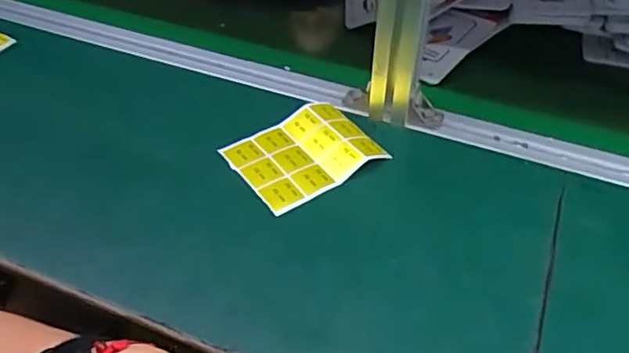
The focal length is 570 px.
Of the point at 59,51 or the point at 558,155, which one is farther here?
the point at 59,51

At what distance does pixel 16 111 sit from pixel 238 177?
292mm

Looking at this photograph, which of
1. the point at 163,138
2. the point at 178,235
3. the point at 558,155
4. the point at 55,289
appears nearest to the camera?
the point at 55,289

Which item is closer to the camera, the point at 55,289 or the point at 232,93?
the point at 55,289

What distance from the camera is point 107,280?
46.8 centimetres

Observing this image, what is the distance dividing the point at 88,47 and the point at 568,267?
0.573 m

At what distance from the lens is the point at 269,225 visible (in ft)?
1.613

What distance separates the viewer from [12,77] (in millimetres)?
654

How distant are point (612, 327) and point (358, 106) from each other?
312mm

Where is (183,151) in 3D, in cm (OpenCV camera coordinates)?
(-13.8, -2.7, 59.8)

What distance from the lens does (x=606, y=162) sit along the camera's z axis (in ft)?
1.797

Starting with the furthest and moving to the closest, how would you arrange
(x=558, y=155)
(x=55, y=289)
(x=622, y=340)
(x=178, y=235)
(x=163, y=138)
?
1. (x=163, y=138)
2. (x=558, y=155)
3. (x=178, y=235)
4. (x=55, y=289)
5. (x=622, y=340)

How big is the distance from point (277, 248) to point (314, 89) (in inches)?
8.53

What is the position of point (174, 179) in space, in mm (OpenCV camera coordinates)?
(-138, 3, 563)

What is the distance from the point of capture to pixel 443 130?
579 millimetres

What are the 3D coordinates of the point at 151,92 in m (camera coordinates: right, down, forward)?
(-0.186, -0.096, 0.650)

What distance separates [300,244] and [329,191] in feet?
0.204

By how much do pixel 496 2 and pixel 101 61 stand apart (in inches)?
18.85

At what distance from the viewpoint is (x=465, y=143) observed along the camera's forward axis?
1.844ft

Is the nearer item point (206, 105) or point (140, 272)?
point (140, 272)

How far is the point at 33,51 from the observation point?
671mm

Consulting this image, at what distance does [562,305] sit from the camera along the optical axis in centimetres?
41.9

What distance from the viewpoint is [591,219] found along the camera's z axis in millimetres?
482
